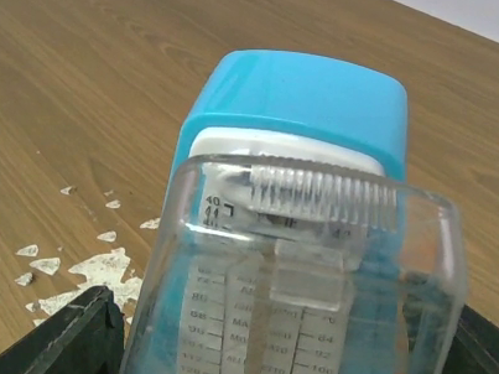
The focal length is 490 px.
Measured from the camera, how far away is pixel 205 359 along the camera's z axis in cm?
7.1

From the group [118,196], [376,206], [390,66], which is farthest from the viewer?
[390,66]

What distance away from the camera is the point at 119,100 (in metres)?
0.411

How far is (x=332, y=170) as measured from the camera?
6.7 cm

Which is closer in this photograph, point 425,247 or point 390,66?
point 425,247

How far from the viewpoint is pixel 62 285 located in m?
0.282

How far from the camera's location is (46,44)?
471mm

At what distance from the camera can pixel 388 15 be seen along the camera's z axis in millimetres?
555

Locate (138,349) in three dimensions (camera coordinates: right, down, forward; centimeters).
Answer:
(-1.7, 2.4, 7.6)

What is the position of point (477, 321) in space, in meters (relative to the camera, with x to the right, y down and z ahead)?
(0.035, 0.020, 0.075)

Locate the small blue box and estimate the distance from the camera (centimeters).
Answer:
[296,113], 7.4 centimeters

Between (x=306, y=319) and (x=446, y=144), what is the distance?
36.0 centimetres

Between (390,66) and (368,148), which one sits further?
(390,66)

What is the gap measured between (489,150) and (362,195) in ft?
1.208

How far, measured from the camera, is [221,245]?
6.6 cm

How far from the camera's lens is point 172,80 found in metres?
0.435

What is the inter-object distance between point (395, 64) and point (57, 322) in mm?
457

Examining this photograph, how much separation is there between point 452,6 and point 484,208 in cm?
33.4
